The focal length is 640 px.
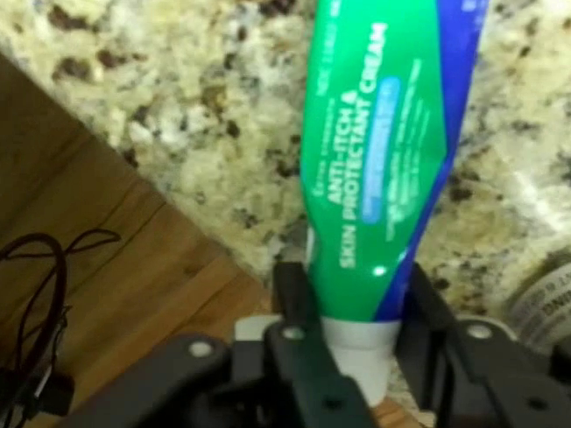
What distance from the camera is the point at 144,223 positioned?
3.712 feet

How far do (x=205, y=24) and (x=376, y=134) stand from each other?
0.169 ft

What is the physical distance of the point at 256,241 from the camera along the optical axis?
0.602 ft

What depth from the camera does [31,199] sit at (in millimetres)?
1104

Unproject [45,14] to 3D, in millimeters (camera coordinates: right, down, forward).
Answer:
(-59, -49, 155)

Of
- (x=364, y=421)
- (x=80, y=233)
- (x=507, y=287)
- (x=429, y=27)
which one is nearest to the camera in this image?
(x=364, y=421)

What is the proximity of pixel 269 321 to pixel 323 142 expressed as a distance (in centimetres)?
4.2

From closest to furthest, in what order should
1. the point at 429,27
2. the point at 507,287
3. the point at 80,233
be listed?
the point at 429,27
the point at 507,287
the point at 80,233

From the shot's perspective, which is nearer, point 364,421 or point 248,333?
point 364,421

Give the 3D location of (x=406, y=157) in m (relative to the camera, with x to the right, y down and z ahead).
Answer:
(0.026, -0.012, 0.141)

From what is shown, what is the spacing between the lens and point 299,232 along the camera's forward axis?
0.600 feet

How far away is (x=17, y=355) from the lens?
4.046 feet

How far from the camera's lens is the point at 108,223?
3.707 ft

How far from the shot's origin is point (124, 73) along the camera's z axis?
0.529 ft

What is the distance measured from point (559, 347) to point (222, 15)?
0.104 m

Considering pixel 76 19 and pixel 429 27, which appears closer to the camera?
pixel 429 27

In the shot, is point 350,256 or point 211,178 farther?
point 211,178

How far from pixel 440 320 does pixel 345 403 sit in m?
0.047

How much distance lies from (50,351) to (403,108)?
0.466m

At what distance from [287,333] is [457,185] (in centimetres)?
7.5

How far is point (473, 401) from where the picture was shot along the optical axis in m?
0.111

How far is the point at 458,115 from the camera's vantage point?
140 mm

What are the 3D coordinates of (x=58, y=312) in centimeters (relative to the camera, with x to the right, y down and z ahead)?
(-19.1, 8.3, 52.5)
